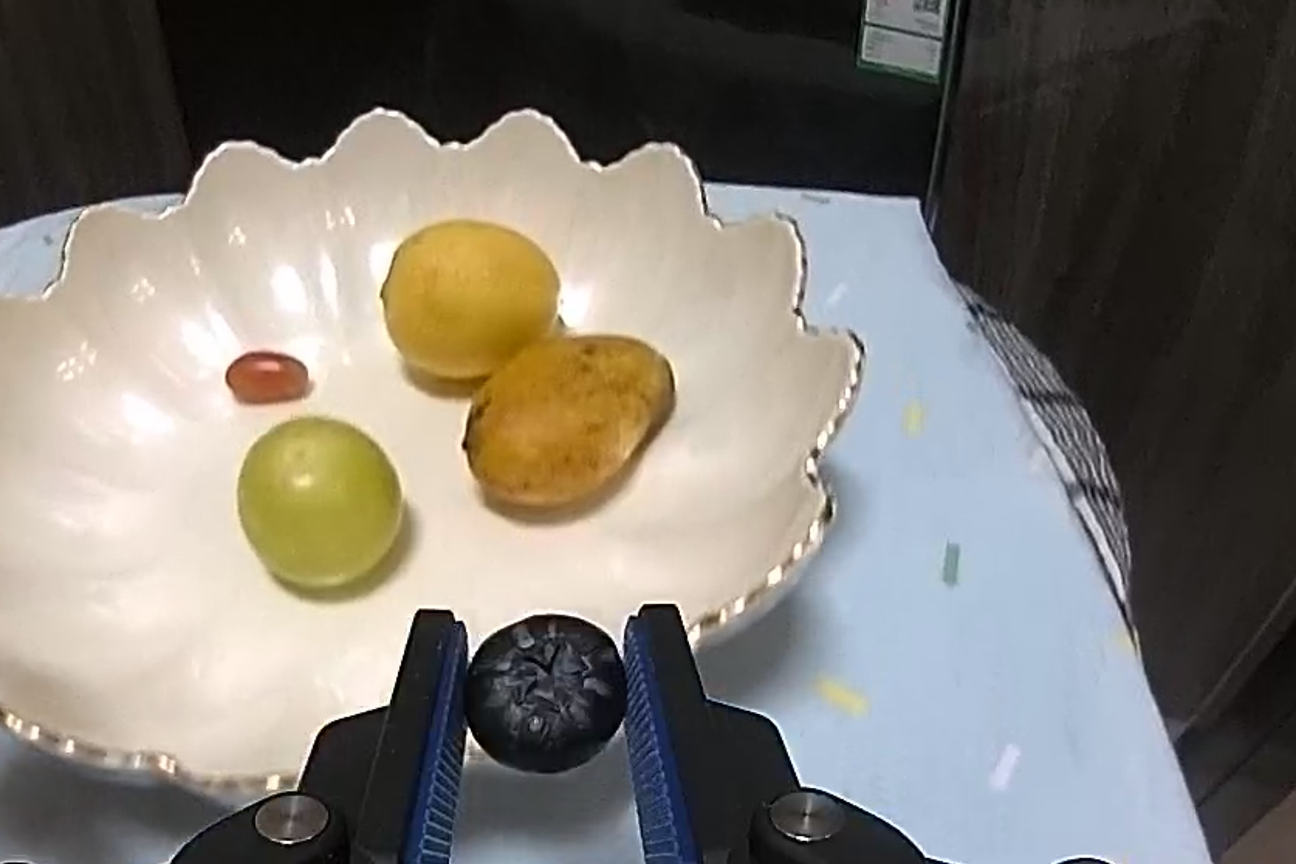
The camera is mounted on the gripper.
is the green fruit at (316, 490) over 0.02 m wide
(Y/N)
Y
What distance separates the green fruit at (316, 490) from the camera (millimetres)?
~252 mm
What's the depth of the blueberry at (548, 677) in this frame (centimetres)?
~11.3 cm
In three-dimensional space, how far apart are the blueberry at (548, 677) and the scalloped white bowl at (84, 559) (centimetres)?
~21.5 cm
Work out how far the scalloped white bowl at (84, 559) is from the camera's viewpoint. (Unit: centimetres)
~27.2 cm
